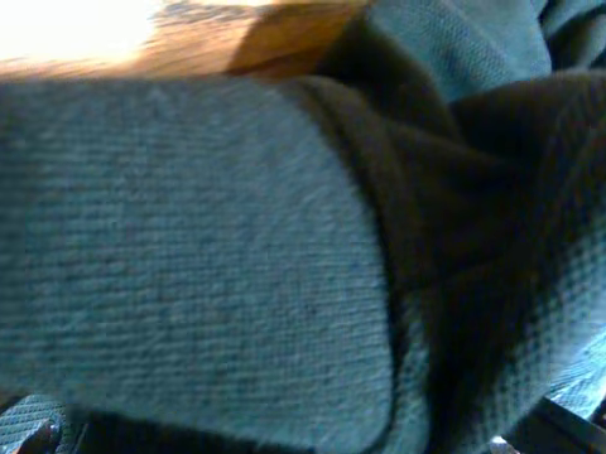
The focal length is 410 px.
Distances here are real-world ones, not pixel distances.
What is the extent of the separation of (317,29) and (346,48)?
0.011 m

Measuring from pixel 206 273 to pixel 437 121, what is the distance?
6.4 cm

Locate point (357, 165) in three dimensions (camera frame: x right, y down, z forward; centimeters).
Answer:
(1.0, -1.1, 7.6)

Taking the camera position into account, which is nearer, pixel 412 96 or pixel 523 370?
pixel 523 370

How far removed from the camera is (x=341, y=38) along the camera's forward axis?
0.337ft

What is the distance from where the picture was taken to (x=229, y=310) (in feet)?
0.198

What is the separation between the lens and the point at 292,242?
0.066 m

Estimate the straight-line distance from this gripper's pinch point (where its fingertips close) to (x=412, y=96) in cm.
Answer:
7.3

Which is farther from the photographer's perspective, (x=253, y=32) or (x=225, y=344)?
(x=253, y=32)

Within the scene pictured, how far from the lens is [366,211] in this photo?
0.074 metres

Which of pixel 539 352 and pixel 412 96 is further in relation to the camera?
pixel 412 96

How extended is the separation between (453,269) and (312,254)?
0.027m

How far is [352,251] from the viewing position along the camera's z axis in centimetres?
6.9

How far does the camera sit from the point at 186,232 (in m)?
0.060

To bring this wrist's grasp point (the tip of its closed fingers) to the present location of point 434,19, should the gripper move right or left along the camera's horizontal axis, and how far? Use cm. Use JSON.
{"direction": "right", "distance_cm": 4.2}

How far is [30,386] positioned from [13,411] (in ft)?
0.072

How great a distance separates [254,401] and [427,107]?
0.242 feet

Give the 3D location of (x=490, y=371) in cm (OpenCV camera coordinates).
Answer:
(2.9, 2.3, 6.7)

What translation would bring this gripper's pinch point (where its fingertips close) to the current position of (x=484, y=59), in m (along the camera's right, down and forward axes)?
(0.056, -0.078, 0.017)

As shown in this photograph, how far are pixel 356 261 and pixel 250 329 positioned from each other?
21 mm

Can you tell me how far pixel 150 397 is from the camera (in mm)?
57

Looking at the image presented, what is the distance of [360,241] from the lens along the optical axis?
0.071m

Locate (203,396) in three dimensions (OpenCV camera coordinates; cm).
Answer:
(-1.5, 2.5, 5.9)

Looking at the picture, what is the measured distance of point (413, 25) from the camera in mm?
105
